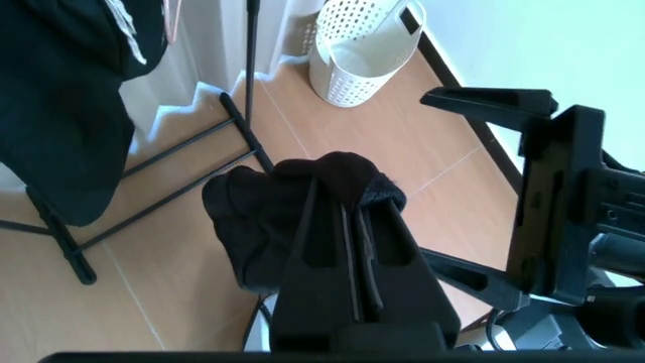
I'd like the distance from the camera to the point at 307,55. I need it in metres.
1.567 m

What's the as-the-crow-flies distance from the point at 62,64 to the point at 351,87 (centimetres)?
100.8 cm

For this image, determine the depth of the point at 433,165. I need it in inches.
62.0 in

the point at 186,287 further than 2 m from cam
No

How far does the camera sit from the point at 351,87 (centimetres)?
130.2 cm

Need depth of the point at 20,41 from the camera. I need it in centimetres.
36.0 cm

